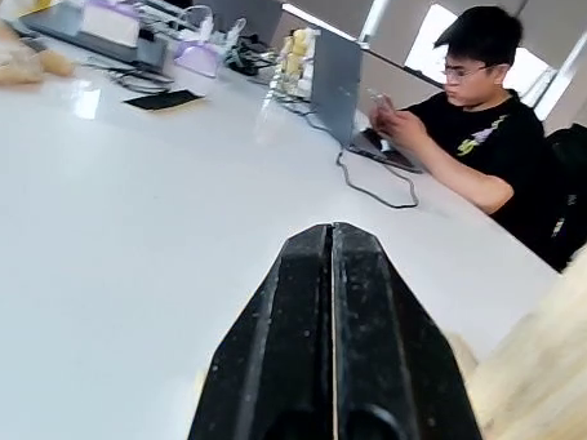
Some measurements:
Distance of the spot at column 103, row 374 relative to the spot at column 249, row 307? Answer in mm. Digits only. 206
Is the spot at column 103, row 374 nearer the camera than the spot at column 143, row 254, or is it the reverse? spot at column 103, row 374
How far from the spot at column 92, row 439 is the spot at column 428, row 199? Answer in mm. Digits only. 773
